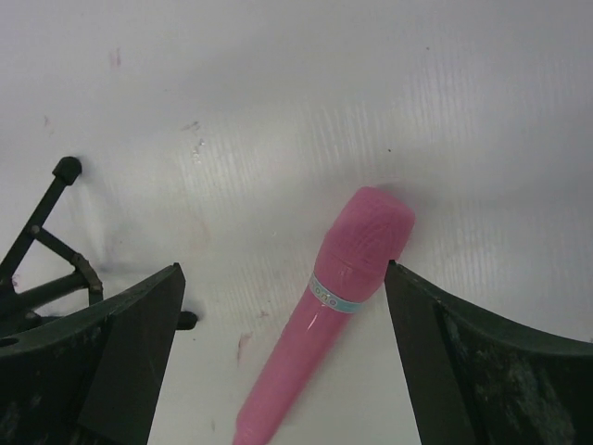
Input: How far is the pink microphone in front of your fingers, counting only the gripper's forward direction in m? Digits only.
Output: 0.042
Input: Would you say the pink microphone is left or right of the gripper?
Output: right
